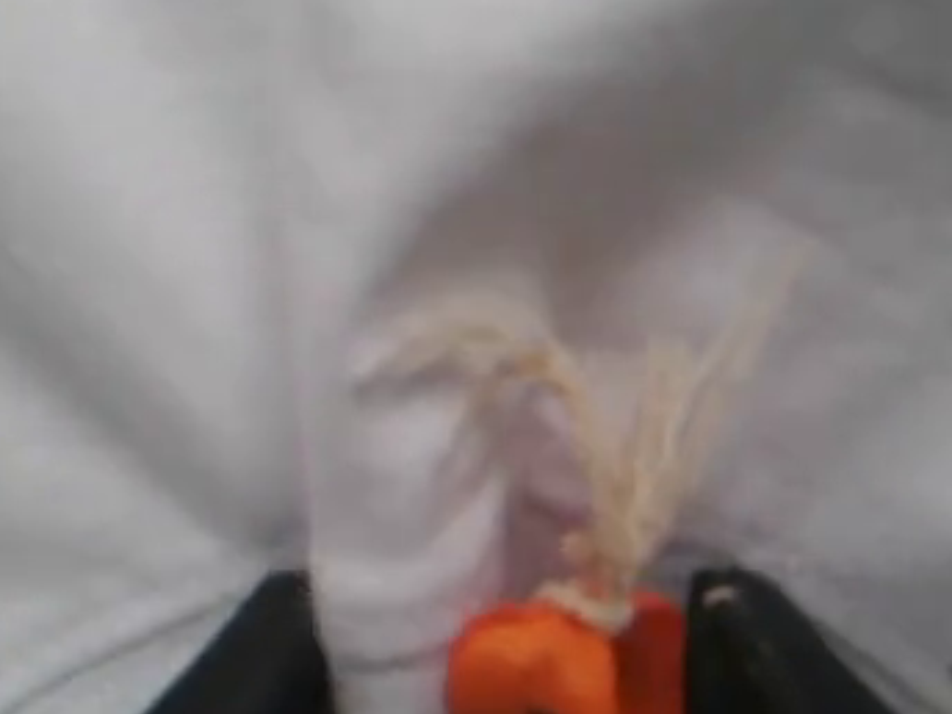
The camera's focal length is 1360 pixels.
<question>To retreat from the white t-shirt at <92, 59>, should a gripper at the image's centre head left or right in the picture?</question>
<answer>right</answer>
<question>Compared with the spot now at the image centre, does the white t-shirt at <92, 59> slip out of the picture earlier or later when the camera turns right?</question>
<answer>earlier</answer>
